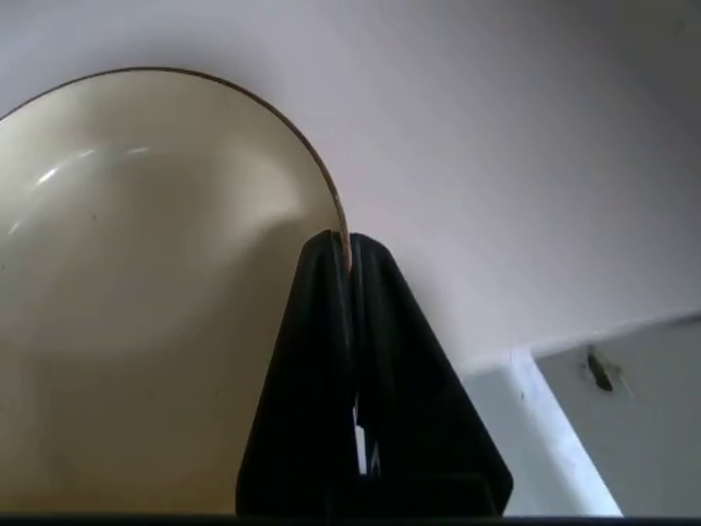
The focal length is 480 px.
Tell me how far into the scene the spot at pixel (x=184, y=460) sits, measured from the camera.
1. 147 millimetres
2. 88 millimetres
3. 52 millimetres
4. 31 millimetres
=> 1
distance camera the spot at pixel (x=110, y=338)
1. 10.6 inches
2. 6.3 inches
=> 2
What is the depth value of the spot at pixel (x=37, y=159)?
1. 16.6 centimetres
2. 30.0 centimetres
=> 1
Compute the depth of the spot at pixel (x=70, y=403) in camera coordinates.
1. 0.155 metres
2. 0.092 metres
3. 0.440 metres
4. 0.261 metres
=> 1
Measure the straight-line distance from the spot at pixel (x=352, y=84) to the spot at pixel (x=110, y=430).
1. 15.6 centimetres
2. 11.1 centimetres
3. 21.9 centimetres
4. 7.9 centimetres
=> 1
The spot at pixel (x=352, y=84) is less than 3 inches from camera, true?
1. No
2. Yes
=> 1
